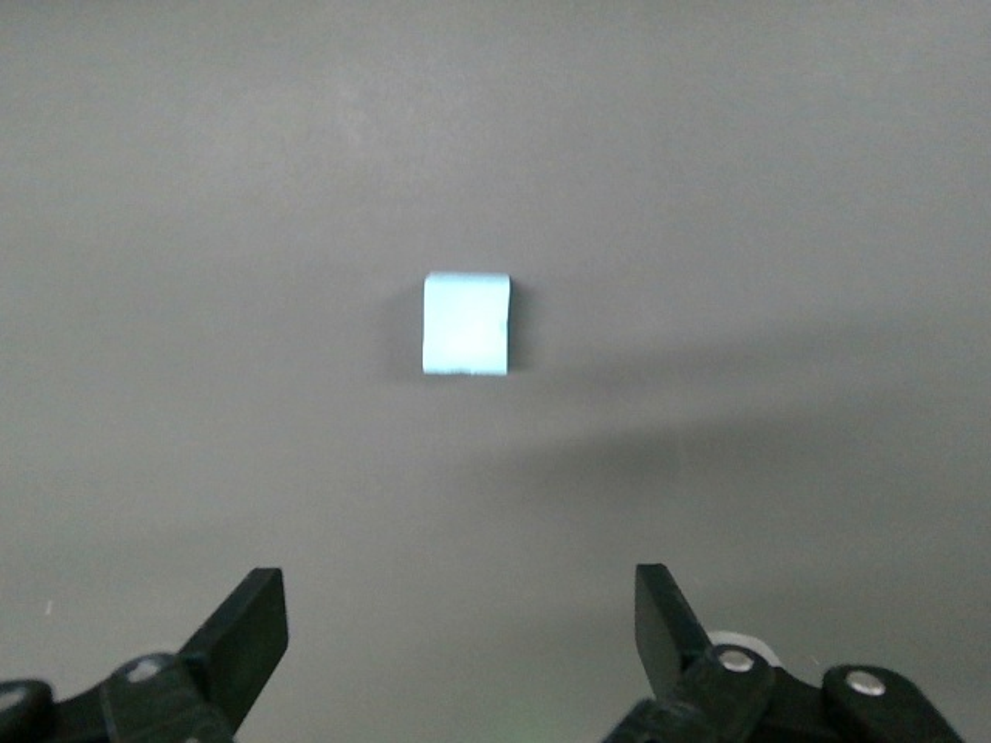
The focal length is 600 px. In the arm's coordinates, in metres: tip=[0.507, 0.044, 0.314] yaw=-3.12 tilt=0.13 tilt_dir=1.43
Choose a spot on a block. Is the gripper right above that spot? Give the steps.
Block: at (465, 324)
Going straight down, the gripper lands at: (495, 371)
Gap right in the picture ≈ -0.018 m
Gap up in the picture ≈ 0.044 m
Picture right, in the arm's axes = (cos(yaw), sin(yaw)) = (cos(-3.12), sin(-3.12)) = (-1.000, -0.022)
Picture up, in the arm's axes = (-sin(yaw), cos(yaw)) = (0.022, -1.000)
Move = gap right · picture right + gap up · picture up = -0.018 · (-1.000, -0.022) + 0.044 · (0.022, -1.000) = (0.019, -0.044) m
New position = tip + move = (0.507, 0.044) + (0.019, -0.044) = (0.526, 0.000) m
Distance to move = √(0.019² + (-0.044)²) = 0.048 m
Lined up (within 0.02 m)? 0.048 ≥ 0.02, so no
